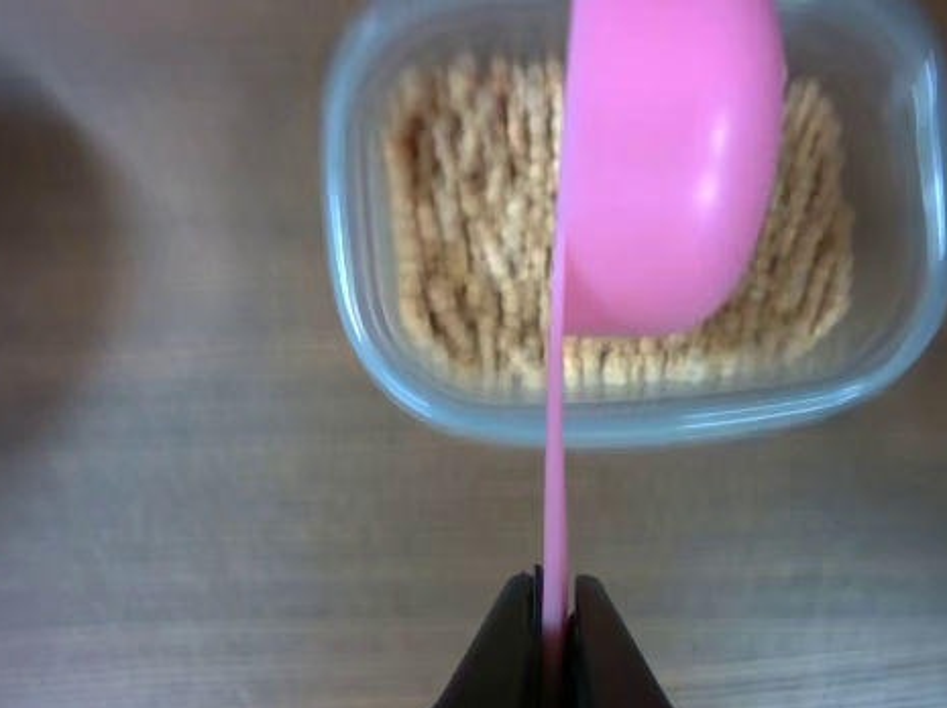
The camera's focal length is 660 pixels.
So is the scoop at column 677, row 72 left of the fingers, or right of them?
right
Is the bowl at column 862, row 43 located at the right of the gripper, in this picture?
yes
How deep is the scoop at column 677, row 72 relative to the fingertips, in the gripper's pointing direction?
approx. 4.5 centimeters
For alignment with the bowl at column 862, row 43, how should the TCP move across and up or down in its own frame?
right 8.2 centimeters; up 7.7 centimeters
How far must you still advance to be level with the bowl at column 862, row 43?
approx. 12.5 centimeters
